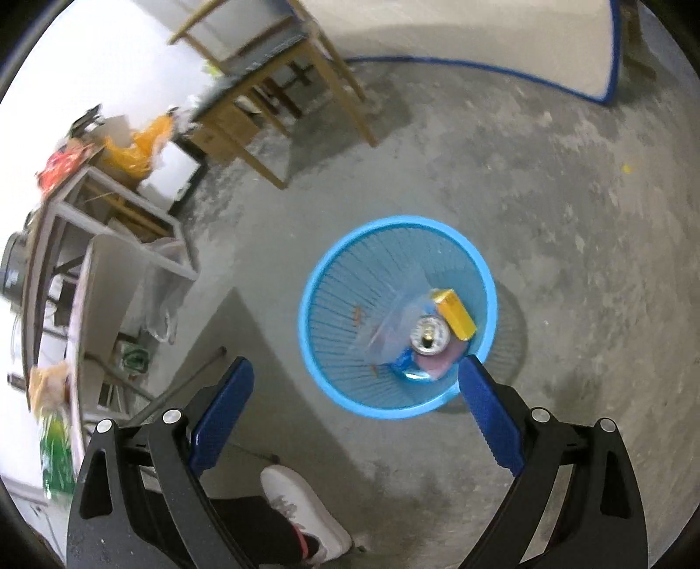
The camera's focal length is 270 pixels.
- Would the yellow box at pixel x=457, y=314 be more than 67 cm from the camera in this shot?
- no
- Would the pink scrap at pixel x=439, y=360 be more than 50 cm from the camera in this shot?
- no
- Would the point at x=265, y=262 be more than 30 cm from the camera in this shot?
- yes
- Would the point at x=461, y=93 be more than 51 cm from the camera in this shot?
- yes
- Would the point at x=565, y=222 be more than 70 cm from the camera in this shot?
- no
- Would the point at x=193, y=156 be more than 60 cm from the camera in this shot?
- yes
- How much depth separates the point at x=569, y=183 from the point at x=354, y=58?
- About 55 cm.
